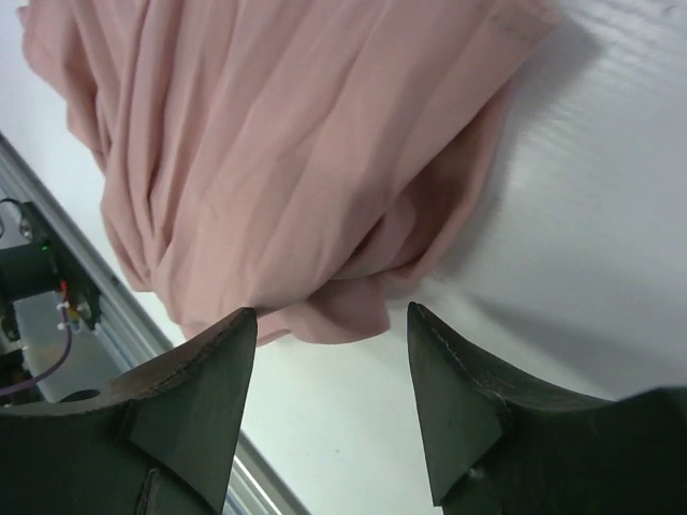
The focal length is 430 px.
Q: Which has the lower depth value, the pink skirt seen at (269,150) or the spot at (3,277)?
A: Going with the pink skirt seen at (269,150).
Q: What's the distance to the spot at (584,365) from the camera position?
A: Roughly 0.141 m.
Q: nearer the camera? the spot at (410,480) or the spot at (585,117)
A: The spot at (585,117).
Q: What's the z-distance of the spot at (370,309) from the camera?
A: About 0.155 m.
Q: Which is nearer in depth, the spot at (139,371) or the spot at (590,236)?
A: the spot at (139,371)
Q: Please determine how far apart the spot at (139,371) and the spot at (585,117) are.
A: Roughly 0.135 m.
